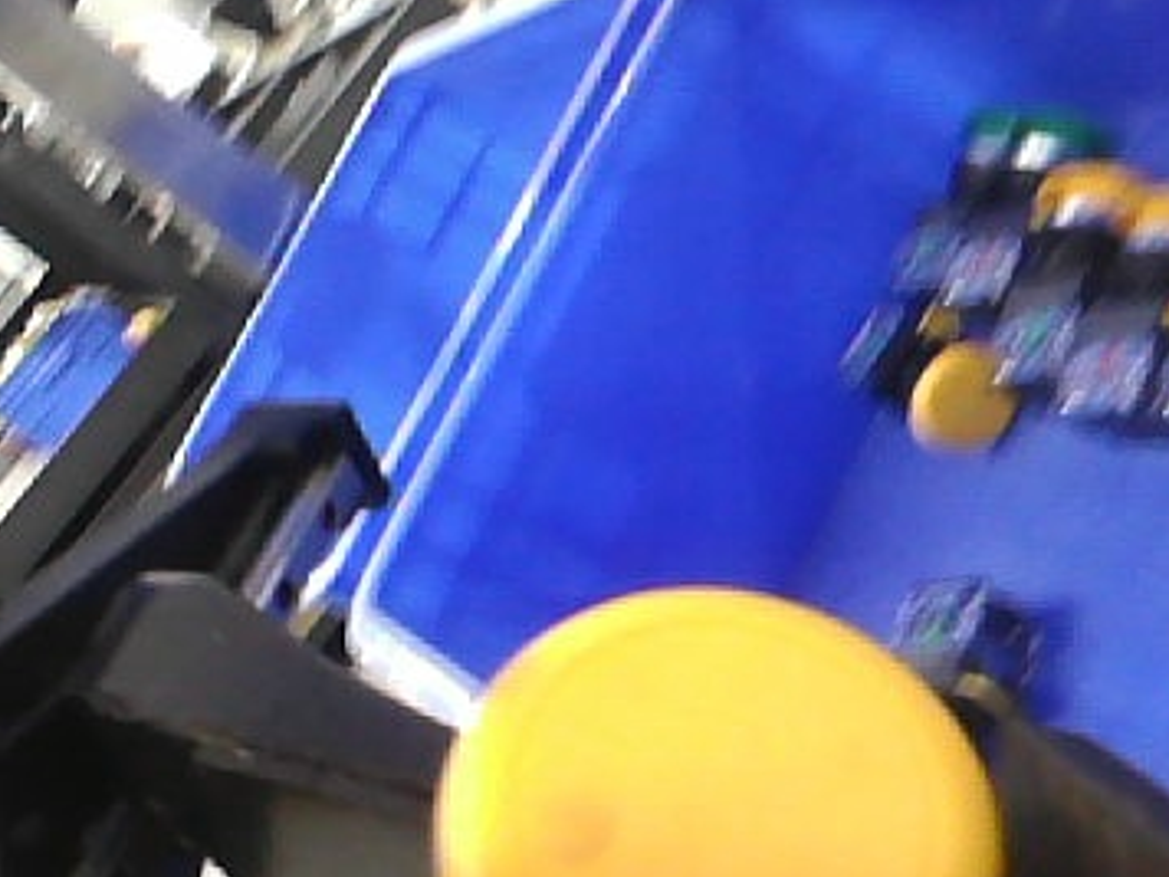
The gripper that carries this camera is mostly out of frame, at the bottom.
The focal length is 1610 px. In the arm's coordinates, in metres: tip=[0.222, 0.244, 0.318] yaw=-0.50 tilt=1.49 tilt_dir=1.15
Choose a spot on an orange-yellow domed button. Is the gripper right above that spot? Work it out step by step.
Orange-yellow domed button: at (720, 839)
Spot straight below the gripper: (500, 869)
Offset right in the picture ≈ 0.017 m
Offset up in the picture ≈ -0.008 m
Picture right, in the arm's axes = (cos(yaw), sin(yaw)) = (cos(-0.50), sin(-0.50)) = (0.878, -0.479)
Picture up, in the arm's axes = (-sin(yaw), cos(yaw)) = (0.479, 0.878)
Move = offset right × picture right + offset up × picture up = 0.017 × (0.878, -0.479) + (-0.008) × (0.479, 0.878) = (0.011, -0.015) m
Goal = tip + move = (0.222, 0.244) + (0.011, -0.015) = (0.233, 0.229) m
Length of the move = √(0.011² + (-0.015)²) = 0.019 m
Lined up (within 0.02 m)? 0.019 < 0.02, so yes
